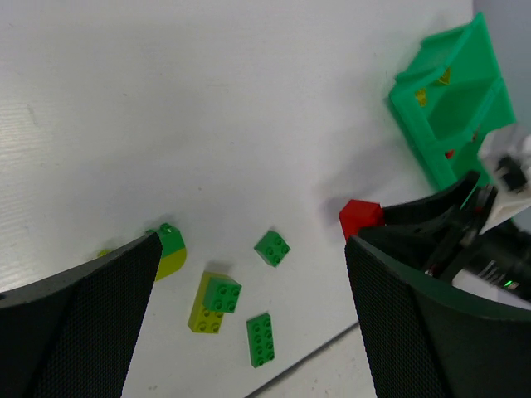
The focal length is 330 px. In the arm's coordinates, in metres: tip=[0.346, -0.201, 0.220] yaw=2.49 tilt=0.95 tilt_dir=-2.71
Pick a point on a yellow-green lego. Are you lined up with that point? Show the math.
Yellow-green lego: at (203, 321)
Spot straight below the gripper: (146, 203)
Offset right in the image ≈ 0.054 m
Offset up in the image ≈ -0.131 m
Image right, in the arm's axes = (cos(yaw), sin(yaw)) = (cos(2.49), sin(2.49)) = (-0.795, 0.606)
Image up, in the arm's axes = (-sin(yaw), cos(yaw)) = (-0.606, -0.795)
Move = offset right × image right + offset up × image up = 0.054 × (-0.795, 0.606) + (-0.131) × (-0.606, -0.795) = (0.036, 0.137) m
New position = tip + move = (0.346, -0.201) + (0.036, 0.137) = (0.382, -0.064) m
Distance to move = √(0.036² + 0.137²) = 0.142 m
Lined up (within 0.02 m)? 0.142 ≥ 0.02, so no
